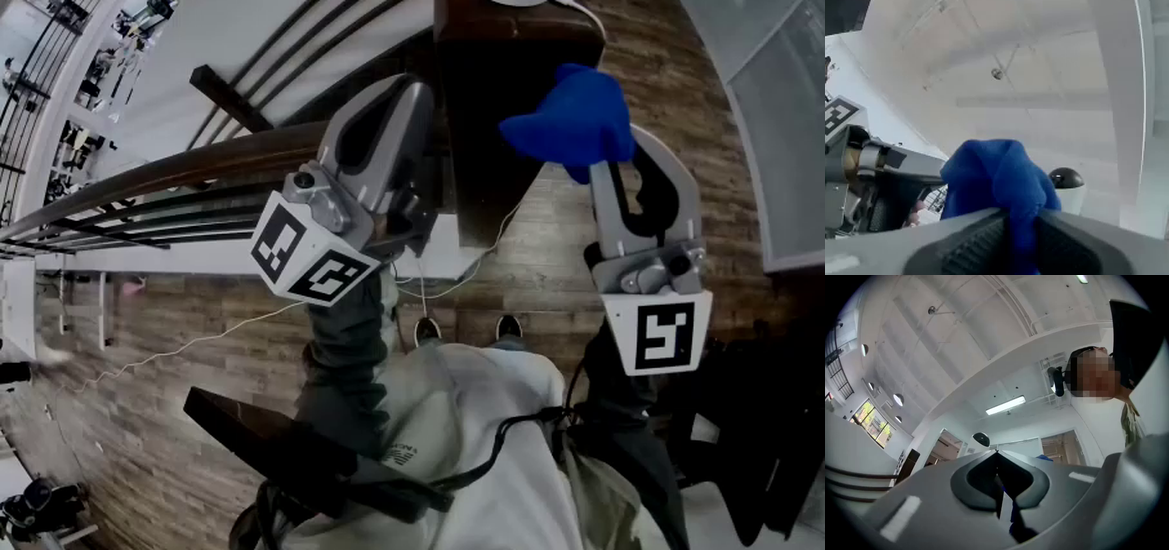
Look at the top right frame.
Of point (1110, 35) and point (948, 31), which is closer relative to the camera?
point (1110, 35)

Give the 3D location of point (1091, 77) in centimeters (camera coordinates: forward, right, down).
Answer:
(230.6, 139.6, -88.7)

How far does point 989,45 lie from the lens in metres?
2.84

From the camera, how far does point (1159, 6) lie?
1.10 metres

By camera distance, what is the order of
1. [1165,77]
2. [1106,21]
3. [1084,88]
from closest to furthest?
[1106,21] → [1165,77] → [1084,88]

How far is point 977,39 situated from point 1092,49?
1.89m

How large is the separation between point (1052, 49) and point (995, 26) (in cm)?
99.1

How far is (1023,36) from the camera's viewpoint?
2.37 m

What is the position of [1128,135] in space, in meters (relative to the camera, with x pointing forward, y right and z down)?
(1.029, 0.911, 0.000)

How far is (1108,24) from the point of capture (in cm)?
60.8

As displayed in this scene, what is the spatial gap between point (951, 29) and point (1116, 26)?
3096mm

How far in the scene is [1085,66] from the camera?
2223 mm

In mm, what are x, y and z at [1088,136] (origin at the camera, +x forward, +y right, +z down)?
(3156, 1781, 0)

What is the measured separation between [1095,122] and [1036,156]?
2.14m

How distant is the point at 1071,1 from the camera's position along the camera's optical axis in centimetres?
164.5

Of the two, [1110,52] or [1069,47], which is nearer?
[1110,52]

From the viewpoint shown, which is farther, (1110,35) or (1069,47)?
(1069,47)

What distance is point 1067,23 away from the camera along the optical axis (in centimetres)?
188.0

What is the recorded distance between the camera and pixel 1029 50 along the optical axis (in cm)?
252.6

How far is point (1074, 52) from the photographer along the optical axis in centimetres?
214.5

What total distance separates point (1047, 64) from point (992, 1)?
1.26 metres

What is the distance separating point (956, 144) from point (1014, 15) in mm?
5115

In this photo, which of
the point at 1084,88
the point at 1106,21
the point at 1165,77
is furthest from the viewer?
the point at 1084,88
